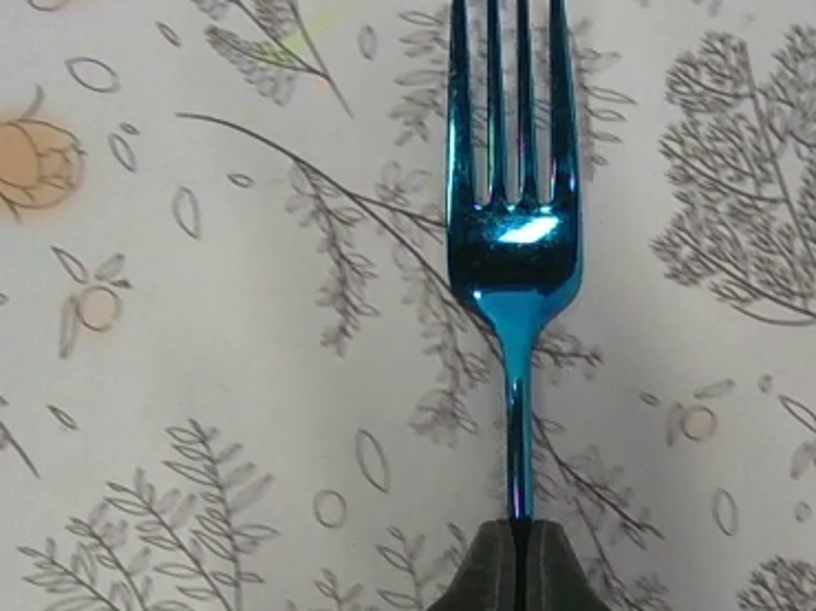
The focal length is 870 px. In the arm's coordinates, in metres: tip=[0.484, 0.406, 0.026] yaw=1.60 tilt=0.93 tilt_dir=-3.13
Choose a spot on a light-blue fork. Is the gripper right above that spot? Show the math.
Light-blue fork: pixel (514, 239)
Going straight down, the gripper lands at: (524, 540)
Gap right in the picture ≈ -0.002 m
Gap up in the picture ≈ 0.052 m
Picture right, in the arm's axes = (cos(yaw), sin(yaw)) = (cos(1.60), sin(1.60)) = (-0.029, 1.000)
Picture up, in the arm's axes = (-sin(yaw), cos(yaw)) = (-1.000, -0.029)
Move = gap right * picture right + gap up * picture up = -0.002 * (-0.029, 1.000) + 0.052 * (-1.000, -0.029) = (-0.052, -0.004) m
Target = tip + move = (0.484, 0.406) + (-0.052, -0.004) = (0.432, 0.402) m
Length of the move = sqrt((-0.052)^2 + (-0.004)^2) = 0.052 m
Lined up (within 0.02 m)? 0.052 >= 0.02, so no
